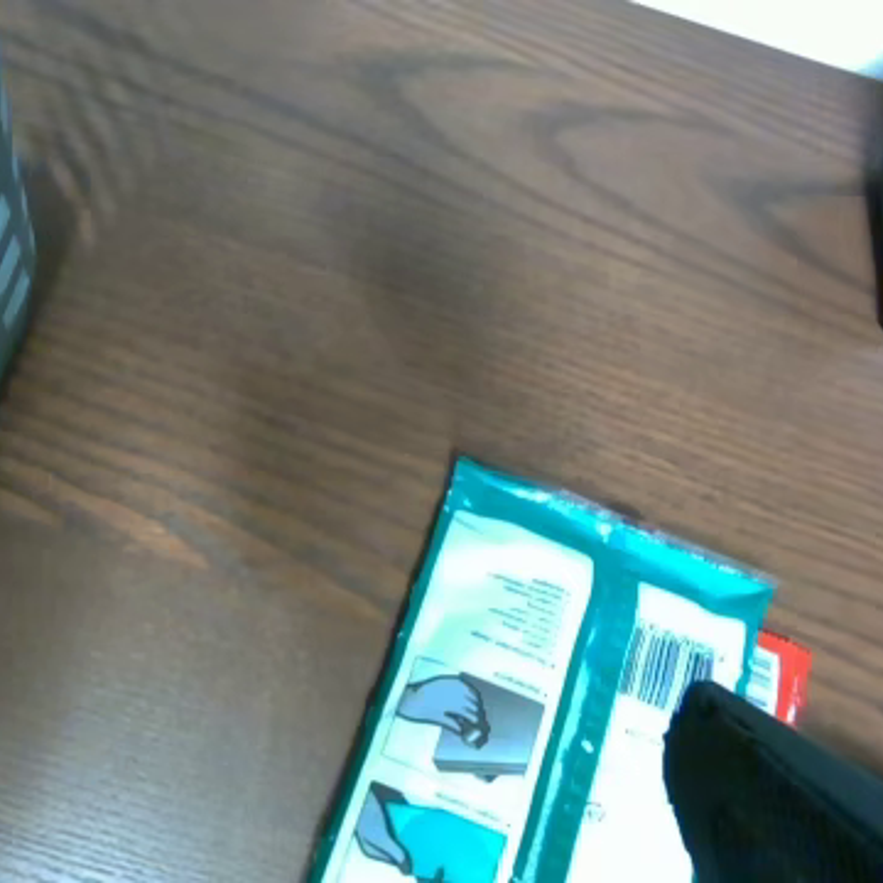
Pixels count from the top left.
In this photo, is the barcode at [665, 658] on the right or the left side of the gripper?
Right.
Express, in the camera's frame, the shift needed to bring the barcode at [665, 658] to the location of the packet at [575, 614]: left/right, up/down, forward/back. [centimetres] Roughly is fine.
4 cm left, 2 cm up and 0 cm forward.
